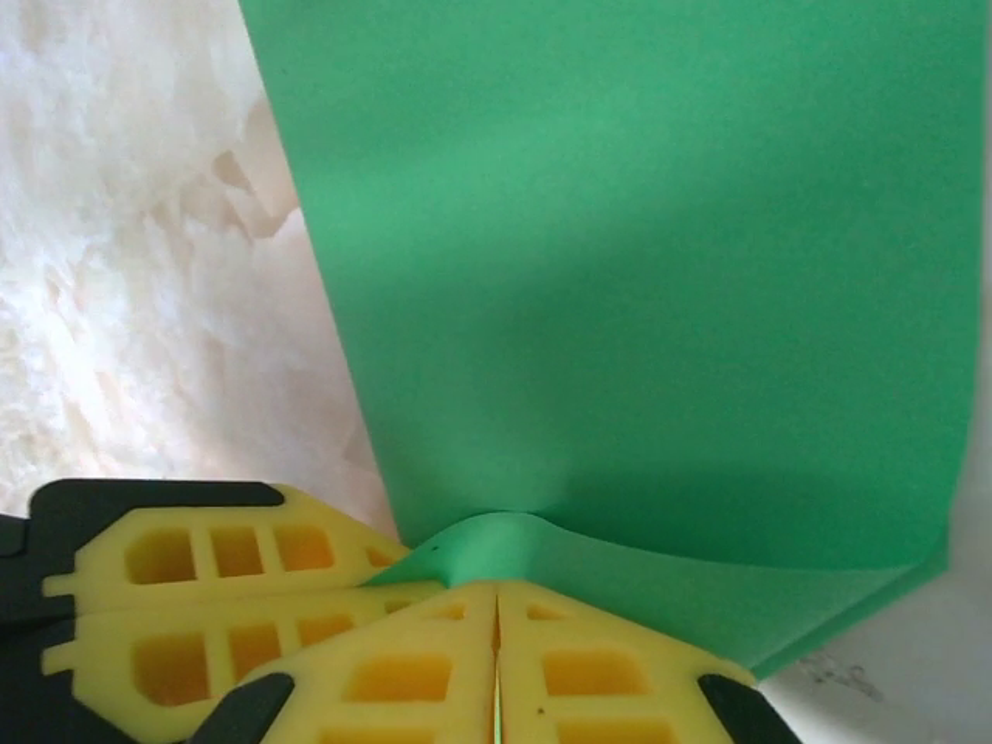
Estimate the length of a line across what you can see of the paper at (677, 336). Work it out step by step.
Actual span: about 10.1 cm
Endpoints: (341, 336), (977, 336)
Span in the image = 977 - 341 = 636 px
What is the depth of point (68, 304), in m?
0.21
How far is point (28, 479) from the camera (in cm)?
30.6
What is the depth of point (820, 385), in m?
0.07
